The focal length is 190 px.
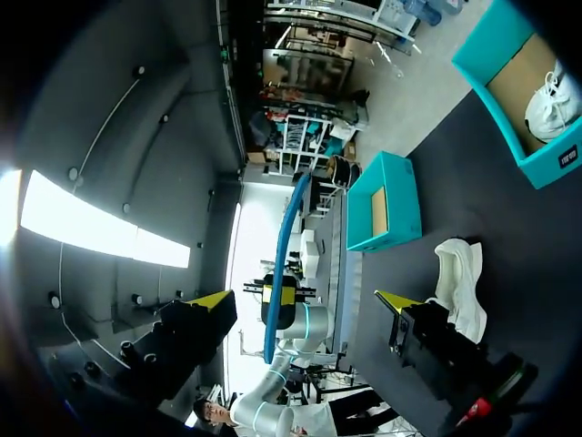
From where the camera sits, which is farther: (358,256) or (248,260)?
(248,260)

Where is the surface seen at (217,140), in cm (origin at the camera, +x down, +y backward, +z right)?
(-189.5, -374.2, -199.1)

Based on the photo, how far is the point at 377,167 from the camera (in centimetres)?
69.3

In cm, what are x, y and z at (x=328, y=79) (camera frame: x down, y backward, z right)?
(-420.0, -439.3, 68.4)

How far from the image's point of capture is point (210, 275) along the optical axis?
4.55 metres

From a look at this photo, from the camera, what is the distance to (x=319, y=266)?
2076 millimetres

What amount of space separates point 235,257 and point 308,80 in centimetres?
551.8

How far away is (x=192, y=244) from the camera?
4.04 m

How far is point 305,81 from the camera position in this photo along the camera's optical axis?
4548mm

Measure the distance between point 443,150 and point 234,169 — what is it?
5.43 m

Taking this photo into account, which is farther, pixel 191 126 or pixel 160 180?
pixel 191 126

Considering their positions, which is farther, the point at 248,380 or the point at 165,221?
the point at 248,380

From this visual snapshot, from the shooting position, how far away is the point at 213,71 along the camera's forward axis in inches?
81.54

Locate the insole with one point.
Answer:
(283, 256)

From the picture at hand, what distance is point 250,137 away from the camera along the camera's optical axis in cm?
463.4

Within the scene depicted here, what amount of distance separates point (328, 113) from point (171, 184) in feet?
10.07

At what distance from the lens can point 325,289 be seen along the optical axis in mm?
1702

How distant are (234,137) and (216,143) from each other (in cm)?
48.0
